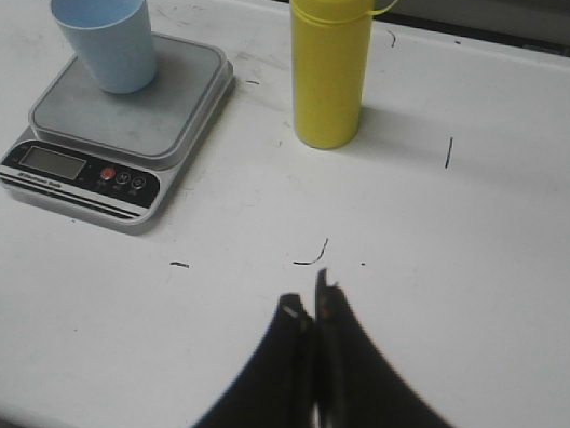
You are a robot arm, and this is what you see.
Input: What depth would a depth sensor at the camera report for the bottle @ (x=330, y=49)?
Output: The distance from the camera to the bottle @ (x=330, y=49) is 39.0 cm.
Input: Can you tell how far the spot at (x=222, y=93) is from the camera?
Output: The camera sees the spot at (x=222, y=93) at a depth of 50.7 cm.
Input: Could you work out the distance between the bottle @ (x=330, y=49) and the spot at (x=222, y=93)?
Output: The distance from the bottle @ (x=330, y=49) to the spot at (x=222, y=93) is 15.0 cm.
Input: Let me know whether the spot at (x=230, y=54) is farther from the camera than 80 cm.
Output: no
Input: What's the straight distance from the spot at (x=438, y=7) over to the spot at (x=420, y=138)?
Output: Straight-line distance, the spot at (x=438, y=7) to the spot at (x=420, y=138): 16.7 cm.
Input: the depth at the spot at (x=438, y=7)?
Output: From the viewpoint of this photo, the spot at (x=438, y=7) is 56.0 cm away.
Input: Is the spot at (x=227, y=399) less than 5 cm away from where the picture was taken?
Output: no
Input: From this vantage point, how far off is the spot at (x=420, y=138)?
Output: The z-distance from the camera to the spot at (x=420, y=138) is 50.0 cm.
